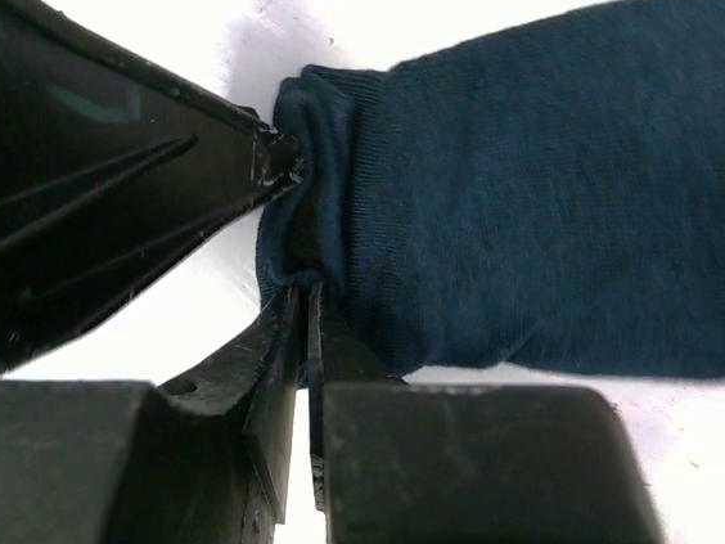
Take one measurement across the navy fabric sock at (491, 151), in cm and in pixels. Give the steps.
Actual size ≈ 8.2 cm
Opposite edges: (491, 35), (491, 364)
Size in pixels = 364 − 35 = 329 px
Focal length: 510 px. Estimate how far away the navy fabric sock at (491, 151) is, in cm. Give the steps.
Distance = focal length × actual size / size in pixels = 510 × 8.2 / 329 = 12.7 cm
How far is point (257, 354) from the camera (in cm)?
9.2
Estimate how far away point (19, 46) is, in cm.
8.3
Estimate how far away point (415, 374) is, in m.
0.146
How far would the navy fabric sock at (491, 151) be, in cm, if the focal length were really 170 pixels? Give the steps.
Distance = focal length × actual size / size in pixels = 170 × 8.2 / 329 = 4.2 cm
